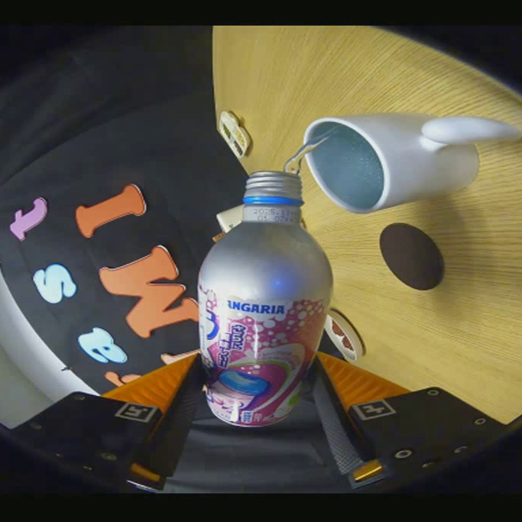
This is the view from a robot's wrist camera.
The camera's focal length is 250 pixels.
1. Quick one: tapping the bottle located at (267,273) to move it nearer the white cup. right or left side, as seen in the image?
A: right
B: left
B
2. Does the left side of the frame lie nearer to the white cup than the right side does?
A: no
B: yes
A
